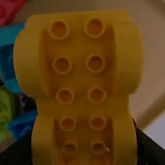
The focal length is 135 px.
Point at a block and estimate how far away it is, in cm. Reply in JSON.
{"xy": [81, 77], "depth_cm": 6.8}
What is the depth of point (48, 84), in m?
0.067
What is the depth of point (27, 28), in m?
0.065
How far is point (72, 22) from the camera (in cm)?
6.3
